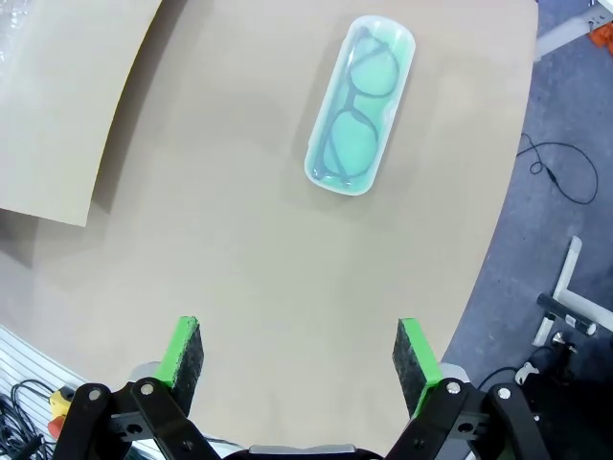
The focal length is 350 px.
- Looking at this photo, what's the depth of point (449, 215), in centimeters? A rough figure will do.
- 31 centimeters.
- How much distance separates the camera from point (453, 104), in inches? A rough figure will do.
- 11 inches.
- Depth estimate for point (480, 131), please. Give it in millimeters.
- 292 millimeters.
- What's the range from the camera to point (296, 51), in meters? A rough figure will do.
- 0.29 meters.
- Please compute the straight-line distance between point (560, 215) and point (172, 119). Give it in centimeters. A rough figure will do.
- 137 centimeters.
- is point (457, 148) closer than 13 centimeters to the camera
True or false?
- False.
